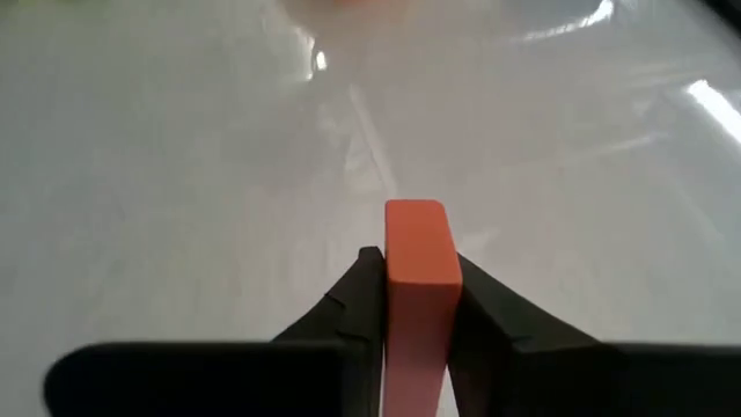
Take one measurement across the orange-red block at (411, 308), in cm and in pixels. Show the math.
Real size ≈ 1.4 cm
Endpoints: (388, 308), (455, 309)
Apparent size = √((455 − 388)² + (309 − 308)²) = 67 px
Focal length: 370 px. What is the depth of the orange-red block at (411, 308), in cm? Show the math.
Depth = focal length × real size / apparent size = 370 × 1.4 / 67 = 7.7 cm
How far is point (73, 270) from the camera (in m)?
0.225
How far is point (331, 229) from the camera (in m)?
0.249
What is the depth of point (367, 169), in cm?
27.3
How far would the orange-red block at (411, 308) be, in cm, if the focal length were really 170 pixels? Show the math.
Depth = focal length × real size / apparent size = 170 × 1.4 / 67 = 3.6 cm
